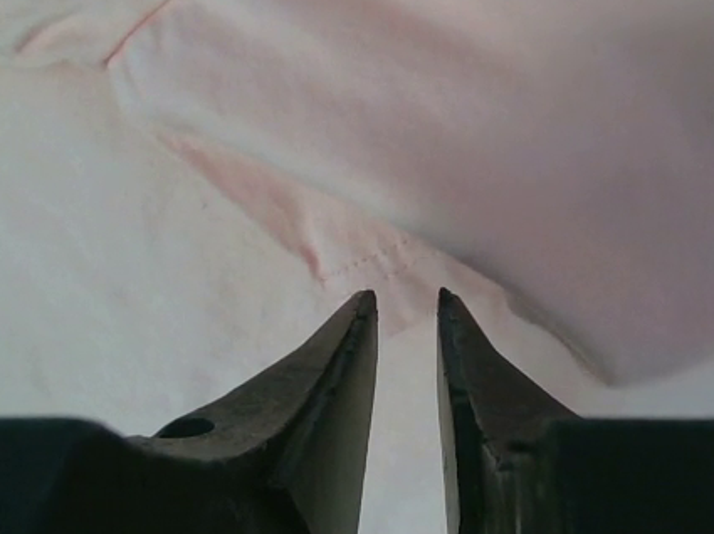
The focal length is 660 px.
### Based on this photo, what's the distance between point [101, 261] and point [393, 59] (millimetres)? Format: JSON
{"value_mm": 114}

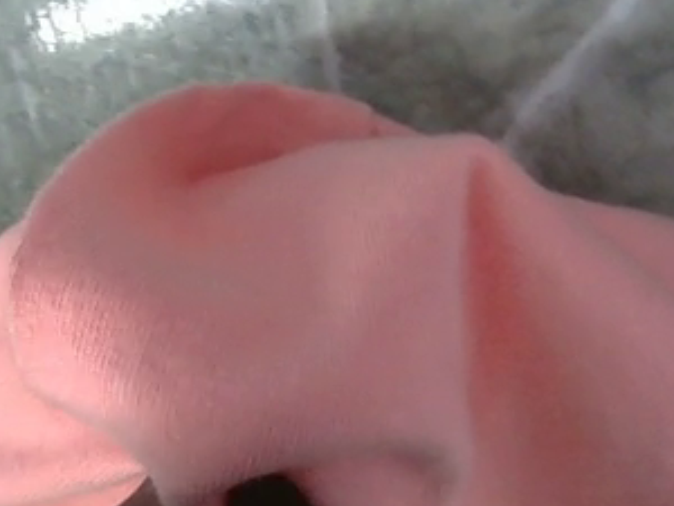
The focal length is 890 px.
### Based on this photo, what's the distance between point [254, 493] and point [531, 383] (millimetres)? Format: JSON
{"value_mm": 59}

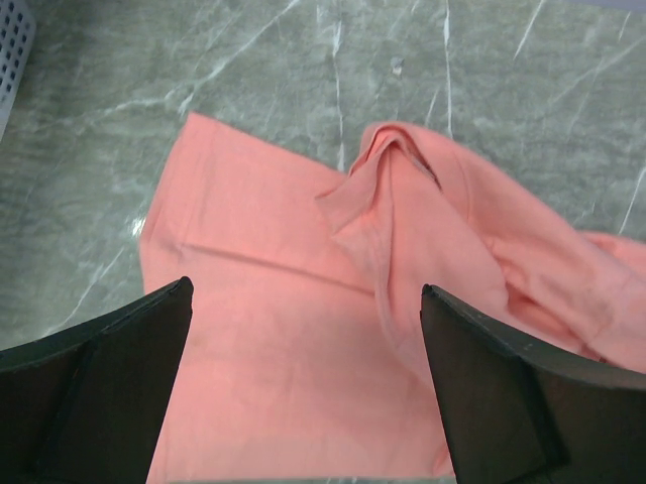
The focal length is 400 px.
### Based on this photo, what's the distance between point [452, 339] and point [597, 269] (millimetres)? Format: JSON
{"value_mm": 246}

